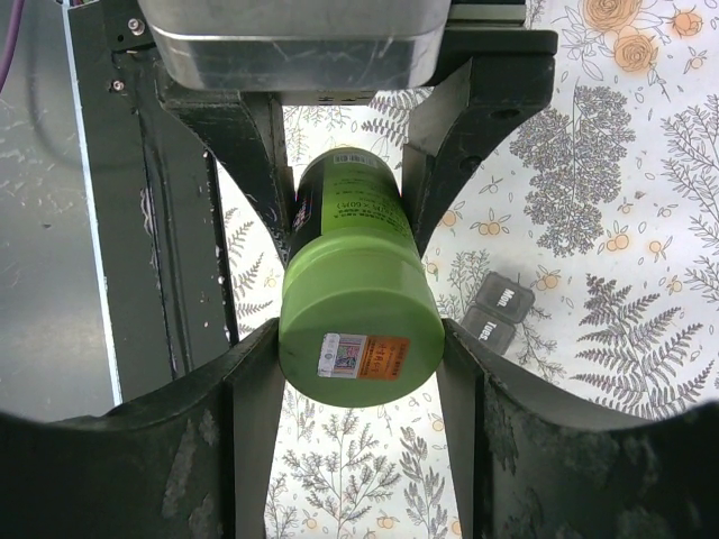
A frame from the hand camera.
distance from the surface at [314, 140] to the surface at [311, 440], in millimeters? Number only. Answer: 262
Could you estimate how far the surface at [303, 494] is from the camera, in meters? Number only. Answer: 0.393
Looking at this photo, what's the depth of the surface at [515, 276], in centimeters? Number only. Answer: 35.2
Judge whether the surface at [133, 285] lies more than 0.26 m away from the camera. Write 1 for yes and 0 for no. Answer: 1
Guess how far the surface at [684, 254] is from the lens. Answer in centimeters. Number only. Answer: 32.8
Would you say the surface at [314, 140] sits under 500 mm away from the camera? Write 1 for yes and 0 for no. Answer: 1
